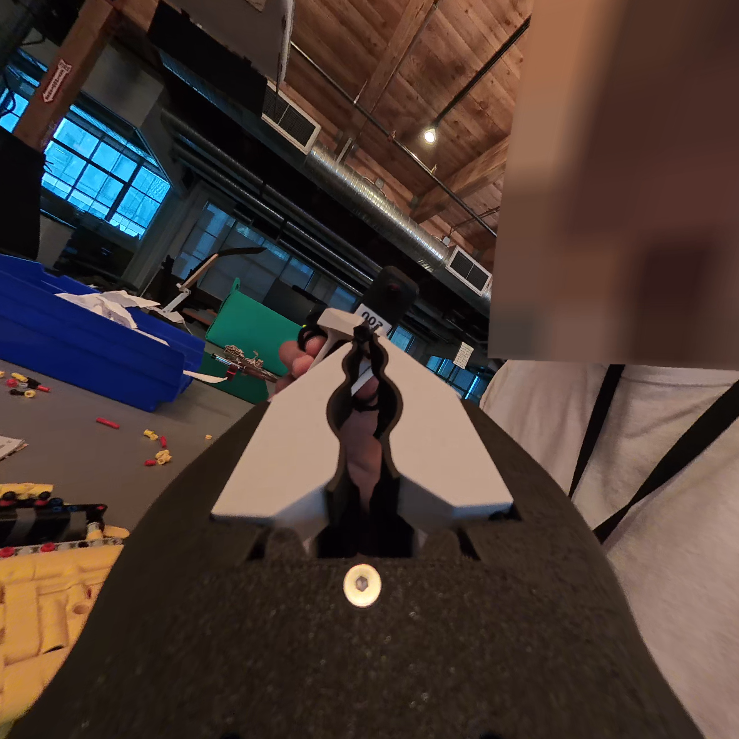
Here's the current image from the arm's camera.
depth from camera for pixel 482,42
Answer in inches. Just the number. 89.1
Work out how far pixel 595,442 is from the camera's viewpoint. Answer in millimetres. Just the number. 288
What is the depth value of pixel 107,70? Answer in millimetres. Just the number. 4099
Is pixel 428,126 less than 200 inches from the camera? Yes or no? Yes.
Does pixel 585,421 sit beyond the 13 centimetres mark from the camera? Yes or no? Yes.
